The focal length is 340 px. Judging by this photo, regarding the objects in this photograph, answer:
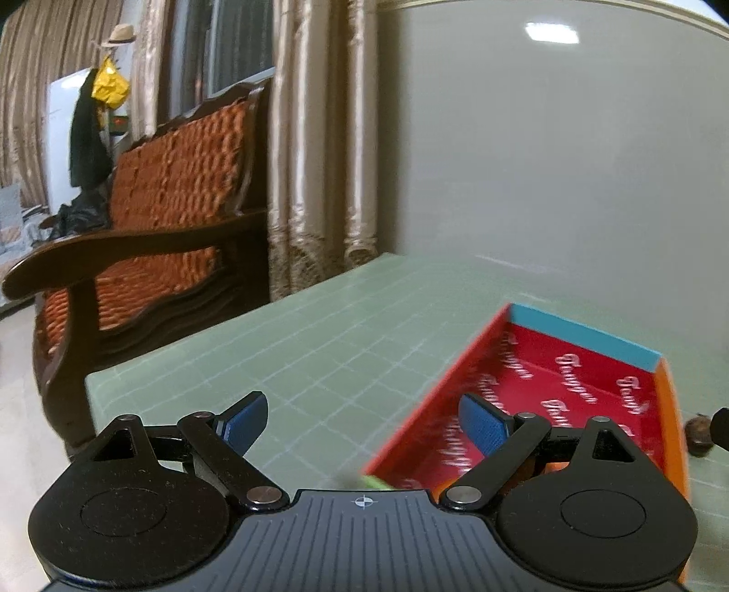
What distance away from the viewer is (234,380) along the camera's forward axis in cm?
27.5

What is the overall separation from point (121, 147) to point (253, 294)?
75.34 inches

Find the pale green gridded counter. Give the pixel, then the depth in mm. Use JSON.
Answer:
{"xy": [319, 346], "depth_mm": 331}

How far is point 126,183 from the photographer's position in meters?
1.260

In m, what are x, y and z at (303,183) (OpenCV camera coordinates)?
(-0.109, -0.233, 0.567)

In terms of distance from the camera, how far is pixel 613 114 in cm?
34.3

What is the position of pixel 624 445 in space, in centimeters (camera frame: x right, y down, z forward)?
(7.3, 3.7, 7.0)

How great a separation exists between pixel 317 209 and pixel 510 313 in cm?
41.5

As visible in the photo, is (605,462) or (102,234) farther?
(102,234)

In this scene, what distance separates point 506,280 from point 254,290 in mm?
532

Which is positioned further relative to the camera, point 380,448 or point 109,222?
point 109,222

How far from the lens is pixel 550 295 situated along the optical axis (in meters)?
0.513

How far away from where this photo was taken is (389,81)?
0.555 metres

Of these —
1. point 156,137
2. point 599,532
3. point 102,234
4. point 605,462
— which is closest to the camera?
point 599,532

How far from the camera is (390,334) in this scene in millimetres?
358

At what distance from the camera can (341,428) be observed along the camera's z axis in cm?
23.4

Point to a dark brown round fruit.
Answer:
[698, 429]

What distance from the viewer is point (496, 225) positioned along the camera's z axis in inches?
21.20

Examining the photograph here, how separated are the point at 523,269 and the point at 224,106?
82.4cm
